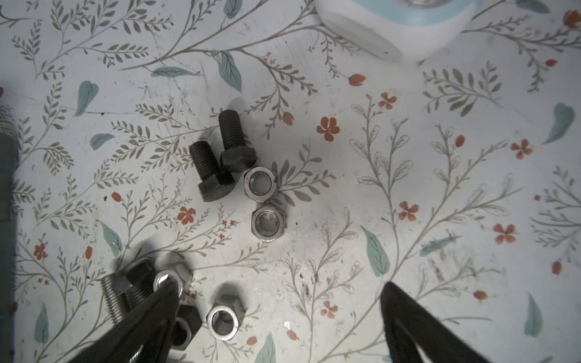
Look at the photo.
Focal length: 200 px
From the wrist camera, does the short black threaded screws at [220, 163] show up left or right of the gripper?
left
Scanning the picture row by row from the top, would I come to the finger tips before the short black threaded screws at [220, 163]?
no
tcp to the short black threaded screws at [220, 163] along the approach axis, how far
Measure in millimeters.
around 74 millimeters
